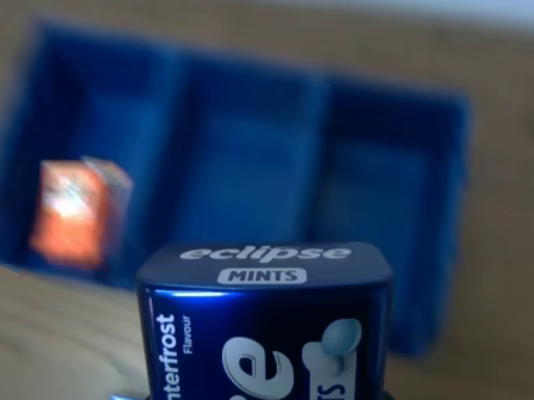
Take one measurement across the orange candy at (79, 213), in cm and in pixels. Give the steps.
Physical span ≈ 8.0 cm
Edges: (71, 269), (89, 158)
Apparent span = √((89 − 71)² + (269 − 158)²) = 112 px
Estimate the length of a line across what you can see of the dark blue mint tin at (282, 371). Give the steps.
Physical span ≈ 3.3 cm
Edges: (149, 371), (382, 371)
Apparent span = 382 − 149 = 233 px
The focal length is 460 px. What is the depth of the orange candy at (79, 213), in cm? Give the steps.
Depth = focal length × physical span ÷ apparent span = 460 × 8.0 ÷ 112 = 32.9 cm
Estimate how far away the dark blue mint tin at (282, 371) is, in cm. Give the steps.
Depth = focal length × physical span ÷ apparent span = 460 × 3.3 ÷ 233 = 6.5 cm
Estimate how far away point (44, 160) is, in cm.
33.9
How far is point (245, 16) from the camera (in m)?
0.40
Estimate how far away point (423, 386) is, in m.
0.33
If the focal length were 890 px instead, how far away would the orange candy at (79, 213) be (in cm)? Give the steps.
Depth = focal length × physical span ÷ apparent span = 890 × 8.0 ÷ 112 = 63.6 cm
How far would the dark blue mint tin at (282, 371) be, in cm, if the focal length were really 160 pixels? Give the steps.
Depth = focal length × physical span ÷ apparent span = 160 × 3.3 ÷ 233 = 2.3 cm
